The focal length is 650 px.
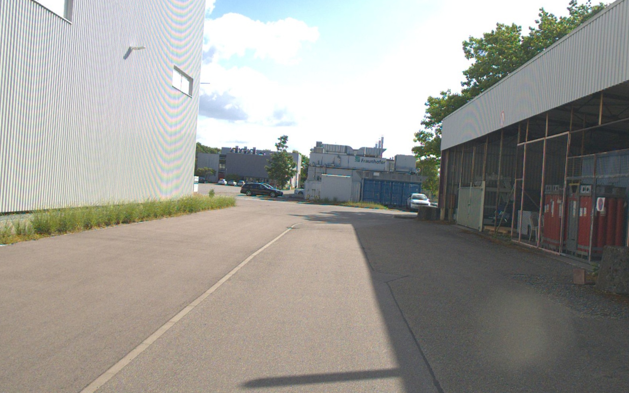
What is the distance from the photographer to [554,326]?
25.2ft

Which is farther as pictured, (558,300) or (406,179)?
(406,179)

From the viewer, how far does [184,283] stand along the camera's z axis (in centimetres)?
994

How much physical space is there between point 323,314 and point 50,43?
1440cm

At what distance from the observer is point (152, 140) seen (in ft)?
96.2

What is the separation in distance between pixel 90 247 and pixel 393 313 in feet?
23.9

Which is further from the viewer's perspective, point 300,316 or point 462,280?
point 462,280

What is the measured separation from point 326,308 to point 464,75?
35.7m

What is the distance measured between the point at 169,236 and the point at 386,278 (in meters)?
7.29

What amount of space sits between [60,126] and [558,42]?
48.3ft

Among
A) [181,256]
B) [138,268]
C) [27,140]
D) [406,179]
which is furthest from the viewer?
[406,179]

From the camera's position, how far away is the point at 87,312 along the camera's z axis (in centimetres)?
744

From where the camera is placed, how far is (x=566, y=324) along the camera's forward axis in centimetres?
790

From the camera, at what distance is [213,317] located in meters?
7.63

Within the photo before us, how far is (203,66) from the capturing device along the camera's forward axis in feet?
124

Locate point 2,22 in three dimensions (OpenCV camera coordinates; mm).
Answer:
(-7626, -4067, 16219)

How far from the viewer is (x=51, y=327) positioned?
6535 millimetres

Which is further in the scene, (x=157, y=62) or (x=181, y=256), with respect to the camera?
(x=157, y=62)

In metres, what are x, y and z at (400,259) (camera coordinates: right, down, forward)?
(1.97, 1.37, 14.75)

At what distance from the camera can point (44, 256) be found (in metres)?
11.2

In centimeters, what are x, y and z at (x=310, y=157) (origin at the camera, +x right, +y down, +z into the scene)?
(-49, -416, 7246)

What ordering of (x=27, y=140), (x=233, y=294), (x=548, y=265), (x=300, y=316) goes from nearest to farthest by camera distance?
(x=300, y=316)
(x=233, y=294)
(x=548, y=265)
(x=27, y=140)

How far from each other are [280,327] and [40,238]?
8.04 m
